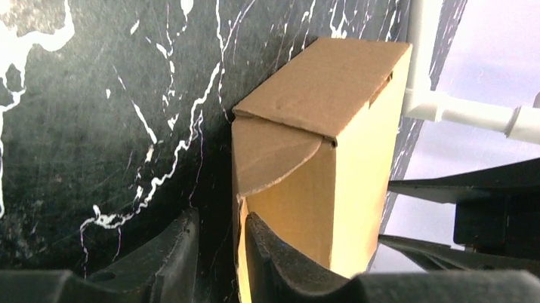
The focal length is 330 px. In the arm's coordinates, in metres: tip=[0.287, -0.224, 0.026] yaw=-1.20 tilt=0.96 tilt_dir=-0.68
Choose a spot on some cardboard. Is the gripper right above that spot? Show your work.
Cardboard: at (314, 127)
Where the gripper would land: (201, 208)
Gap right in the image ≈ 0.020 m
Gap up in the image ≈ 0.044 m
Image right, in the arm's axes = (cos(yaw), sin(yaw)) = (cos(-1.20), sin(-1.20)) = (0.362, -0.932)
Image up, in the arm's axes = (-sin(yaw), cos(yaw)) = (0.932, 0.362)
Move = gap right * image right + gap up * image up = 0.020 * (0.362, -0.932) + 0.044 * (0.932, 0.362) = (0.048, -0.003) m
New position = tip + move = (0.287, -0.224) + (0.048, -0.003) = (0.335, -0.227) m
Distance to move = sqrt(0.048^2 + (-0.003)^2) = 0.048 m
Lined up (within 0.02 m)? 0.048 >= 0.02, so no
